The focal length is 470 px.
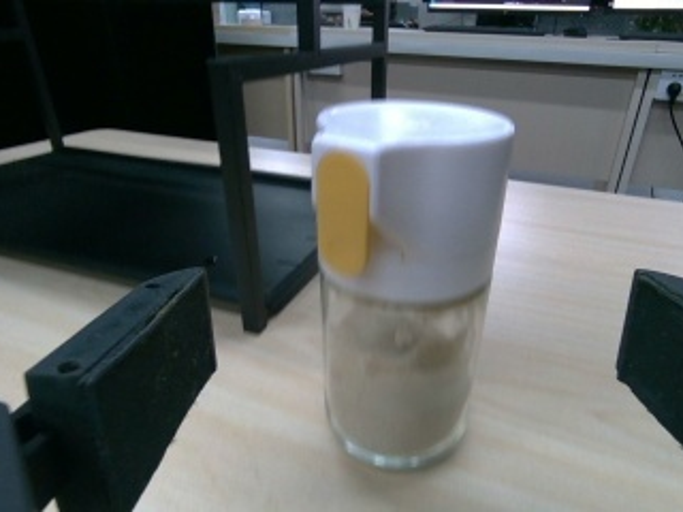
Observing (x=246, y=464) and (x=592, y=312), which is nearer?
(x=246, y=464)

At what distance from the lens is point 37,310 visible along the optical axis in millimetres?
264

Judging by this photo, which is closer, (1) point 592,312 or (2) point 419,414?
(2) point 419,414

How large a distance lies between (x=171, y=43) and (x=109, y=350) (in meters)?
1.594

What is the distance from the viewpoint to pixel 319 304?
0.892ft

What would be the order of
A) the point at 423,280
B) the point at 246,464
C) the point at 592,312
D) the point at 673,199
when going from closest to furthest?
1. the point at 423,280
2. the point at 246,464
3. the point at 592,312
4. the point at 673,199

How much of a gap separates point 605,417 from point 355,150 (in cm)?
16.7

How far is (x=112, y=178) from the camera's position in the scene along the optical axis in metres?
0.443

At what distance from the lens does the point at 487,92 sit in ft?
4.657

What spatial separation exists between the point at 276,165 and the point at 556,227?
11.63 inches

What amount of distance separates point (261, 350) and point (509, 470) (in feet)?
0.408

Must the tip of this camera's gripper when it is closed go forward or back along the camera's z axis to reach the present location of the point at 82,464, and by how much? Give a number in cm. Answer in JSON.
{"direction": "back", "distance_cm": 4.9}

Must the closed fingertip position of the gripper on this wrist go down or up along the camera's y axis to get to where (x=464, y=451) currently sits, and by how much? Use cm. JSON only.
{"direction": "down", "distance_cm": 6.9}

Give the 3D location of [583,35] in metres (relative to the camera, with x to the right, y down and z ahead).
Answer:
(0.815, -0.744, 1.503)

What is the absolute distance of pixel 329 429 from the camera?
0.618 feet

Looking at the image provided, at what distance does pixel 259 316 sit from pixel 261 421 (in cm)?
6.3

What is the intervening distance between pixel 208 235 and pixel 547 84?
1.323 metres

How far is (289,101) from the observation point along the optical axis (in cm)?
175.7

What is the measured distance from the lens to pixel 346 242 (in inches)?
4.64

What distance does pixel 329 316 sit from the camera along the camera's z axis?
0.493ft

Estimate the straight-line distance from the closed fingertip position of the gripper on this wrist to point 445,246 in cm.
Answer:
1.9

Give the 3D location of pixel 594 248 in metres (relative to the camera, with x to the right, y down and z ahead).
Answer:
(0.190, -0.006, 0.336)

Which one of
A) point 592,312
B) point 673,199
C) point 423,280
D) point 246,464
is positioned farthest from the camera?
point 673,199

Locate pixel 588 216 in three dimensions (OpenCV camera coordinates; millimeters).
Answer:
(217, -35, 394)

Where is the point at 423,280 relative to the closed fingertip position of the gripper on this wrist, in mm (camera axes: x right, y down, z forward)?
(6, 0, 16)

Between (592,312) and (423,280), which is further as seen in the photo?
(592,312)

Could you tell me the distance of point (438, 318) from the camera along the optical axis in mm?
136
